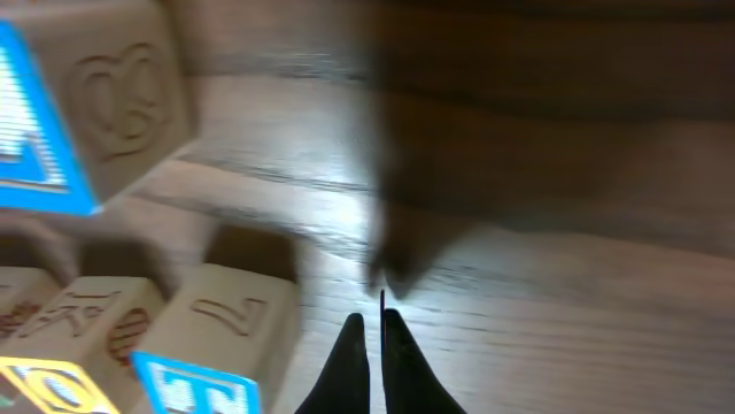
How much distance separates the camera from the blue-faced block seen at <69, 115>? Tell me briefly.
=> It's about 5.3 cm away.
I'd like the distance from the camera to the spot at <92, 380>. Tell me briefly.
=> Somewhere near 9.3 cm.
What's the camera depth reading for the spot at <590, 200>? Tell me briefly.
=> 7.7 cm, roughly.
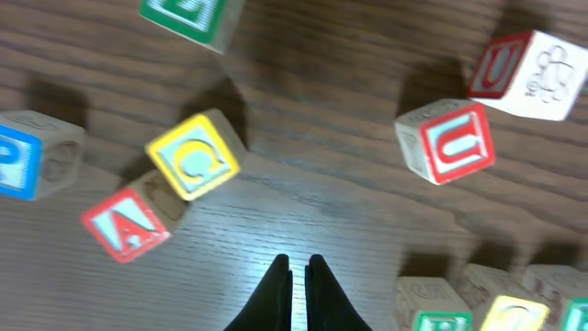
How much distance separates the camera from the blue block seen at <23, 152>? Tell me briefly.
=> It's about 12.4 cm away.
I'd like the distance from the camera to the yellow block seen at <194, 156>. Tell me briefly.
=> Somewhere near 12.8 cm.
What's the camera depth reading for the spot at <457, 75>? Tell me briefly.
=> 15.4 cm, roughly.
